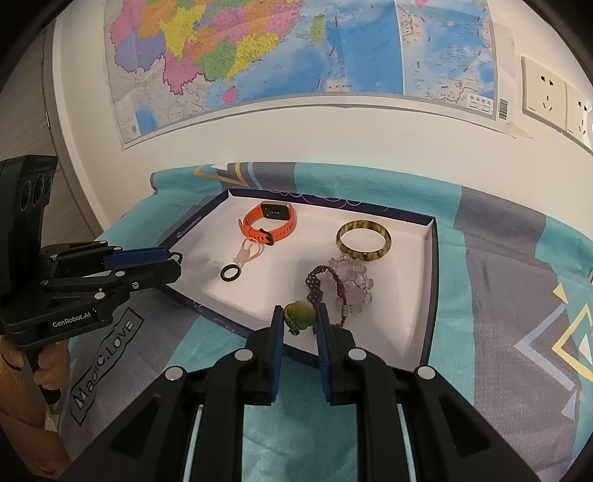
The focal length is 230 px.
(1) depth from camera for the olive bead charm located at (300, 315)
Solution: The olive bead charm located at (300, 315) is at a depth of 12.1cm.
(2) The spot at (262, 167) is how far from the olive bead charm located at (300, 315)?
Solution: The segment joining the olive bead charm located at (300, 315) and the spot at (262, 167) has a length of 31.3cm.
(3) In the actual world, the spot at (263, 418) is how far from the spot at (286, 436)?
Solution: The distance from the spot at (263, 418) to the spot at (286, 436) is 2.1cm.
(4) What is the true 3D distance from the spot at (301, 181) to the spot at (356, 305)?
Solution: Taking depth into account, the spot at (301, 181) and the spot at (356, 305) are 23.3cm apart.
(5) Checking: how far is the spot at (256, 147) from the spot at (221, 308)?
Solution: The direct distance between the spot at (256, 147) and the spot at (221, 308) works out to 28.8cm.
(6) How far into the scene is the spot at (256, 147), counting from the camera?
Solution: The distance from the camera to the spot at (256, 147) comes out to 36.3cm.
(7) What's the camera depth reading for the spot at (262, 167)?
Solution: Along the camera's viewing axis, the spot at (262, 167) is 36.6cm out.
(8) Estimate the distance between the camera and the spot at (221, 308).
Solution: In this image, the depth of the spot at (221, 308) is roughly 20.6cm.
